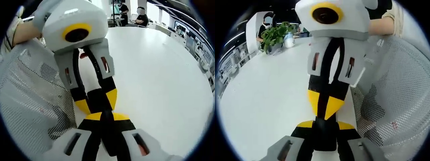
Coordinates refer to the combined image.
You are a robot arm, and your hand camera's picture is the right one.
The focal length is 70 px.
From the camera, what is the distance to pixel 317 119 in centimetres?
11.0

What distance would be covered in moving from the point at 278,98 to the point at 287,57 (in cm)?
30.3

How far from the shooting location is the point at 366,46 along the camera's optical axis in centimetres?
6.3

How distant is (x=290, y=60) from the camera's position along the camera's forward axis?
0.316m

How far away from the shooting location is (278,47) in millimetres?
387

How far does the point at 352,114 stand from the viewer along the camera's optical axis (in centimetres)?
14.0

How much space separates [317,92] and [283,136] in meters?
0.114

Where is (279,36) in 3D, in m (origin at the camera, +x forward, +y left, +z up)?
(0.370, 0.381, 0.413)

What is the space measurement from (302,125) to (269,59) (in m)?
0.512

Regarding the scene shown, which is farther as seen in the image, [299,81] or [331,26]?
[299,81]

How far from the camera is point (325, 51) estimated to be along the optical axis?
8.3 centimetres

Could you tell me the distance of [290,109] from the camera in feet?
0.453

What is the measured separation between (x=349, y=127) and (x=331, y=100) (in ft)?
0.141

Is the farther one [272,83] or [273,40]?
[273,40]

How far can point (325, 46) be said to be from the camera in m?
0.082

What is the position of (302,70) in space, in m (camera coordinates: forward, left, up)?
(0.247, 0.090, 0.061)

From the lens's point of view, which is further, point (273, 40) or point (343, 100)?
point (273, 40)

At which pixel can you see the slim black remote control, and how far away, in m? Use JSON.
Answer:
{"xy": [324, 137], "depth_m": 0.083}
